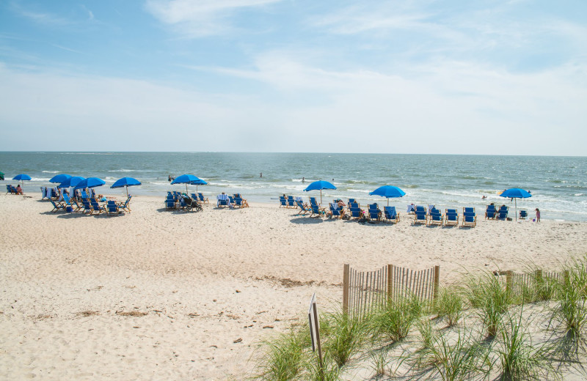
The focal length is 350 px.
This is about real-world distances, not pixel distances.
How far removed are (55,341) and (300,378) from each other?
4.04 meters

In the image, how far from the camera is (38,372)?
4.52 m

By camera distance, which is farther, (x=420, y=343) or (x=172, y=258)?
(x=172, y=258)

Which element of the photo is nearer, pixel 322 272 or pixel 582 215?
pixel 322 272

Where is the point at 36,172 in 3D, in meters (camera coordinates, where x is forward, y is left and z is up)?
(53.03, 39.07, 2.73)

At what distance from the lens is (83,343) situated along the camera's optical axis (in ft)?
17.3

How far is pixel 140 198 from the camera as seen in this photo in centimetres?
2347

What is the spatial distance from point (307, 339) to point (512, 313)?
8.02 feet

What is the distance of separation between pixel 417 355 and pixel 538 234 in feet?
37.5

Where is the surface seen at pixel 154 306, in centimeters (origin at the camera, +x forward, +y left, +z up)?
(673, 268, -224)

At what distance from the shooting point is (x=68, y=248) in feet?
35.7

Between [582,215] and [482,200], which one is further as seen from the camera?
[482,200]

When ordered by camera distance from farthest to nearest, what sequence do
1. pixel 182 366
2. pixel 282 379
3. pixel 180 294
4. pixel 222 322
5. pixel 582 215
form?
pixel 582 215 → pixel 180 294 → pixel 222 322 → pixel 182 366 → pixel 282 379

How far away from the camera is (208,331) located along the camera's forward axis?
575 cm

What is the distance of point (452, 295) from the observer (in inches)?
183

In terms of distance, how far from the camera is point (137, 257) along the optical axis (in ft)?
33.1

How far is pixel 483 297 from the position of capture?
3.99m

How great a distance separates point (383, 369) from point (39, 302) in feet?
22.1

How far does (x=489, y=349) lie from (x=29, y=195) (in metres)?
27.6

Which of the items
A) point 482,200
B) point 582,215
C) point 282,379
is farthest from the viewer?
point 482,200

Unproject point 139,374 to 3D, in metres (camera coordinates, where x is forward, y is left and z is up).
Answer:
(4.48, 1.97, -2.37)

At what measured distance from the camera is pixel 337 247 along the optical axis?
432 inches

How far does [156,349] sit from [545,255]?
1057cm
